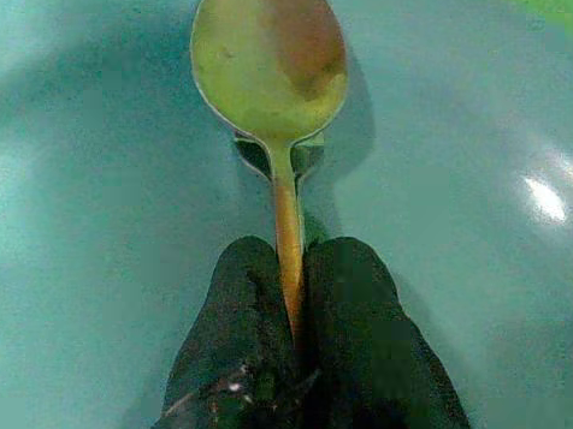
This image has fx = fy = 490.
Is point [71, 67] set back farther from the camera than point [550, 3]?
no
